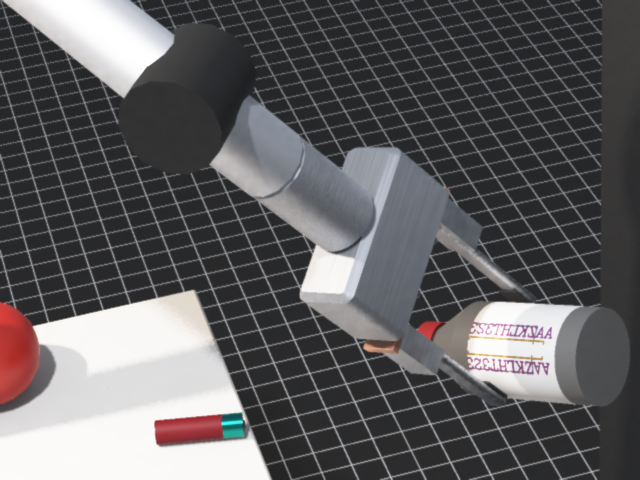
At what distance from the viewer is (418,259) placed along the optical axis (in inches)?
44.39

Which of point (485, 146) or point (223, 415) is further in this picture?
point (485, 146)

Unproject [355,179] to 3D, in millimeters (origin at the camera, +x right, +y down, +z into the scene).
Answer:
(20, -34, 1120)

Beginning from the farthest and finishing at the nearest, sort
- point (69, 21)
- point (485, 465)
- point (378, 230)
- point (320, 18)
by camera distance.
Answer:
point (320, 18)
point (485, 465)
point (378, 230)
point (69, 21)

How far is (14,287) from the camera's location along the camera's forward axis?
9.204 ft

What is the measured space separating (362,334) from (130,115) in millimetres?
215

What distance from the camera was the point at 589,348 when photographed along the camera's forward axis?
1.18 m

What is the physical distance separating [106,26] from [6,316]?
51.8 cm

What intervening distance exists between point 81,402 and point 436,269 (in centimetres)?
130.3

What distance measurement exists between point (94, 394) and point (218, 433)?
120 millimetres

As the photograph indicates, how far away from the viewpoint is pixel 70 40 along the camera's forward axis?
1023mm

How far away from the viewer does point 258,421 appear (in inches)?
99.36

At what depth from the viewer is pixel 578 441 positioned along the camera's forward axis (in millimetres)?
2446

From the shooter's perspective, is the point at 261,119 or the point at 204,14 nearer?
the point at 261,119

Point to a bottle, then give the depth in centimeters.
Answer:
(539, 350), 118.3 centimeters

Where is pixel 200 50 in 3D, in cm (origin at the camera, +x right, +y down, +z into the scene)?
(-6.0, -9.6, 100.1)

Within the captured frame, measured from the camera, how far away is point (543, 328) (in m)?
1.19

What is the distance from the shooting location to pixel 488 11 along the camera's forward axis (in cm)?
336.1
